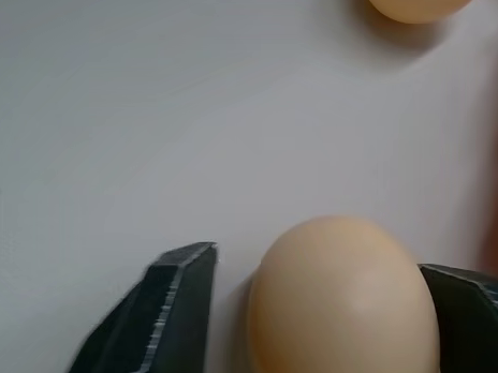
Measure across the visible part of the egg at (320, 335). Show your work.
Physical size ≈ 3.7 cm
Edges: (248, 335), (437, 335)
Apparent size = 437 - 248 = 189 px
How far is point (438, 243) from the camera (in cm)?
12.0
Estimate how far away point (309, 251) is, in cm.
8.2
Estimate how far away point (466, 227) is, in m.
0.13
